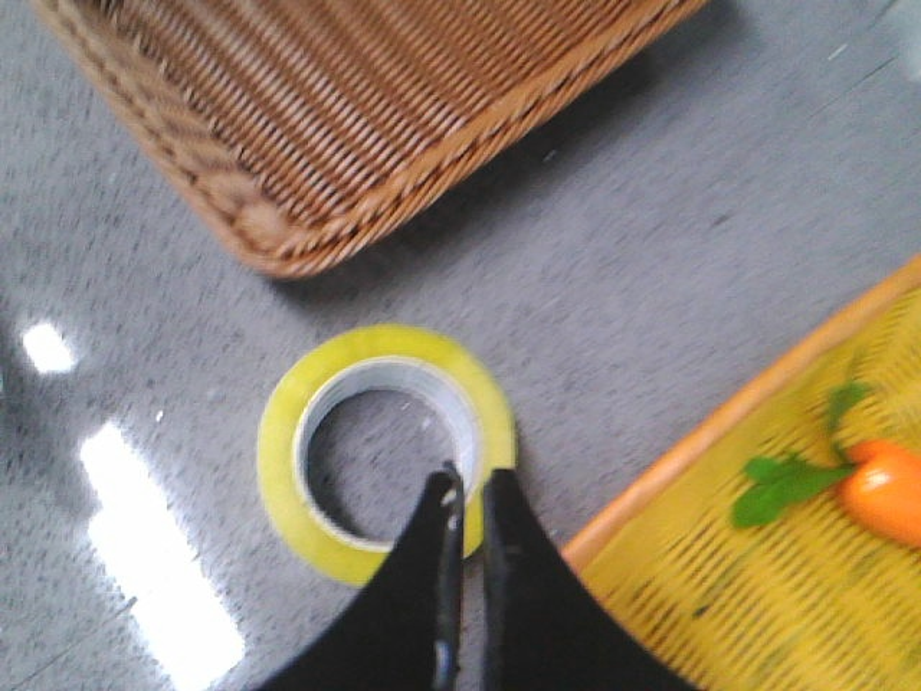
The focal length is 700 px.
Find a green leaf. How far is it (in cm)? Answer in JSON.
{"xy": [849, 395], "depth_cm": 35.4}
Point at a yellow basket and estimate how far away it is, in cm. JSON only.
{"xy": [800, 603], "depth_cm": 35.4}
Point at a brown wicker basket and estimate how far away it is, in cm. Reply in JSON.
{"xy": [308, 123], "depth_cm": 38.1}
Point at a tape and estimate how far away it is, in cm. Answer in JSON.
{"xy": [410, 360], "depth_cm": 31.8}
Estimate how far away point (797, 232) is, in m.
0.431
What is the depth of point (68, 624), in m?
0.306
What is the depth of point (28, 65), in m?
0.381
